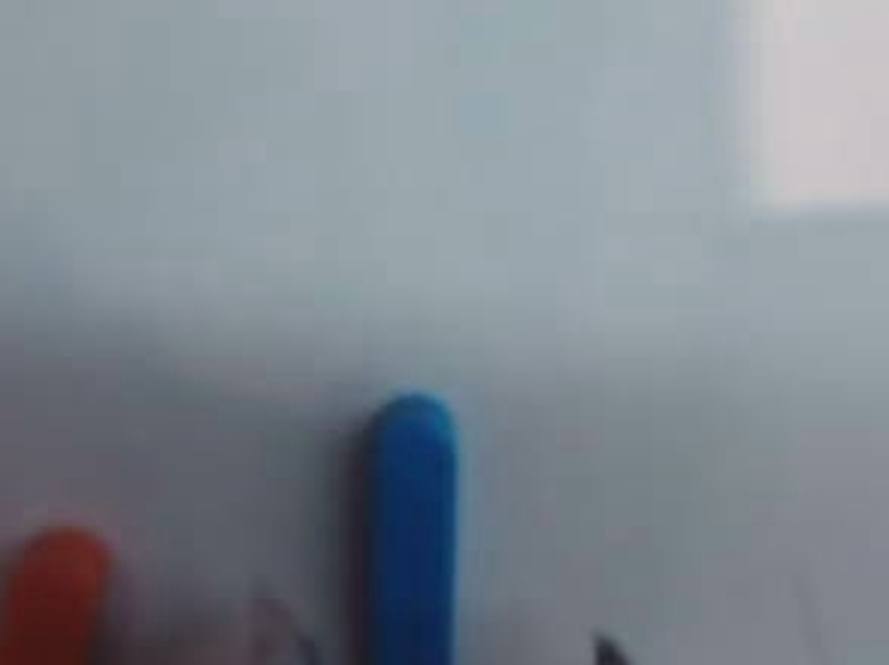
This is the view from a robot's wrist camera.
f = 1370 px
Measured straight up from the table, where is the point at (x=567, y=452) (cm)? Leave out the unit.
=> 0.0
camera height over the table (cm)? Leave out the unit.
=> 11.3
